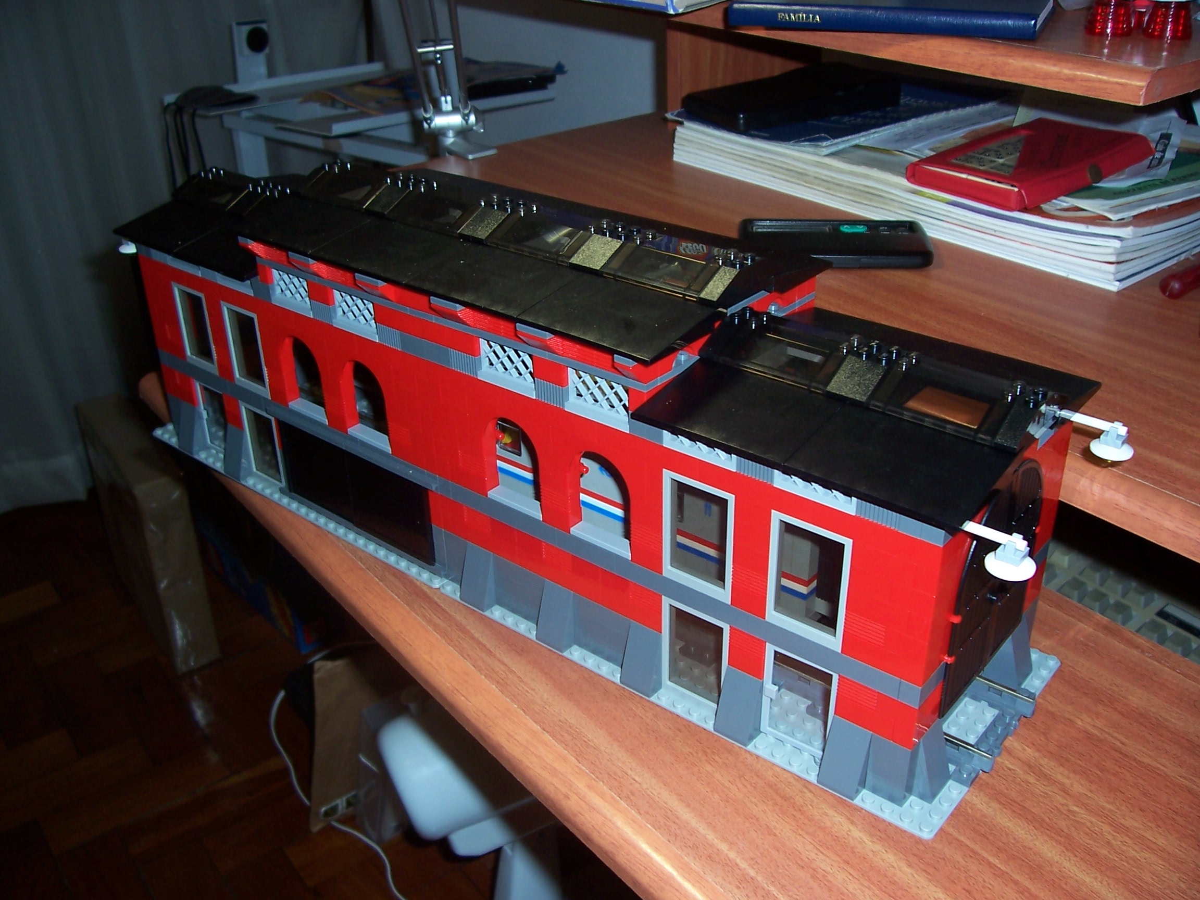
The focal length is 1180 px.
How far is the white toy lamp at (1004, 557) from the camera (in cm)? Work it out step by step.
Opposite edges: (962, 525), (1033, 574)
True size ≈ 2.8 cm
Apparent size = √((1033 − 962)² + (574 − 525)²) = 86 px
Distance = focal length × true size / apparent size = 1180 × 2.8 / 86 = 38.4 cm
